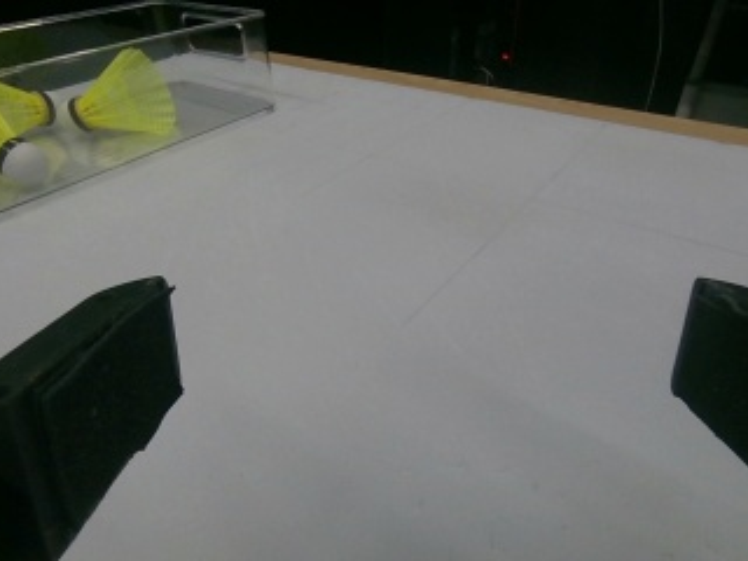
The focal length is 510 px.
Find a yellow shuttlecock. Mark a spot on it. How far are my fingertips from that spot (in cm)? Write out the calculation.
Where the fingertips would meet: at (422, 310), depth ~ 11.2 cm
Yellow shuttlecock: at (127, 101), depth ~ 33.7 cm
Ahead = object depth - fingertip depth = 33.7 - 11.2 = 22.5 cm
Right of the fingertips ~ -17.9 cm
Down from the fingertips ~ -12.6 cm
Distance = sqrt(ahead**2 + right**2 + down**2) = sqrt(22.5**2 + (-17.9)**2 + (-12.6)**2) = 31.4 cm
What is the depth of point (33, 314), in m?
0.231
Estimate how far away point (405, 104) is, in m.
0.450
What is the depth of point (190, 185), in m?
0.330
